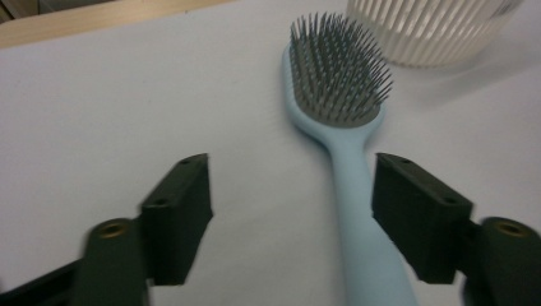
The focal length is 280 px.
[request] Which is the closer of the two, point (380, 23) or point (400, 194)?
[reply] Closer: point (400, 194)
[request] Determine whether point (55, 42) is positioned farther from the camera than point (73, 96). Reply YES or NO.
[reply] YES
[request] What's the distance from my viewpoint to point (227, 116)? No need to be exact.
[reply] About 8 in.
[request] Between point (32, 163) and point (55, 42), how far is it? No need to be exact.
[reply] It's about 5 in.
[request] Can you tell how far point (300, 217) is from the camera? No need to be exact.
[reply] I'd estimate 6 in.
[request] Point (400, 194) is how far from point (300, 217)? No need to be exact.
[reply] Around 3 in, point to point.
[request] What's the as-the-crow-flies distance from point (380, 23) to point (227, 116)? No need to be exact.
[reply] roughly 6 in
